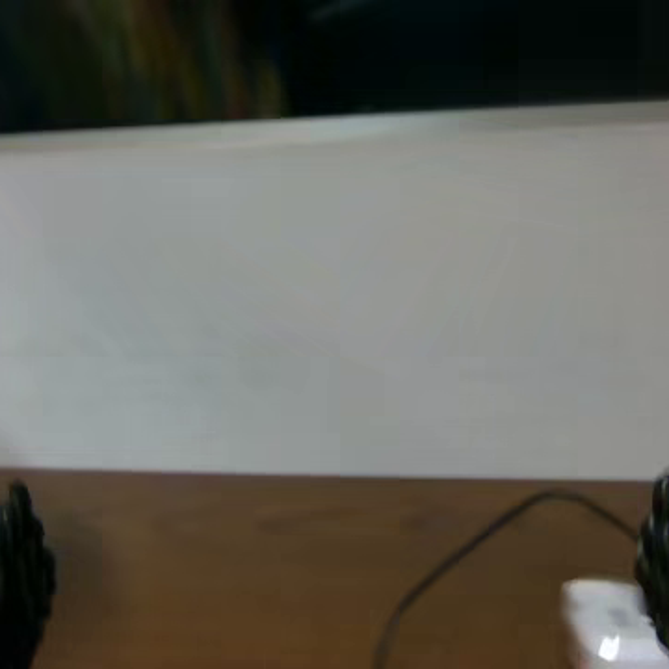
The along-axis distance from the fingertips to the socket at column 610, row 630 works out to 7 inches.
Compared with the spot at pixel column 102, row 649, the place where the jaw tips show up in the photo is higher.
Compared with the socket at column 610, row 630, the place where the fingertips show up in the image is higher.
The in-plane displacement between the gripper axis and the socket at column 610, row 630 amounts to 6 inches right and 9 inches down.
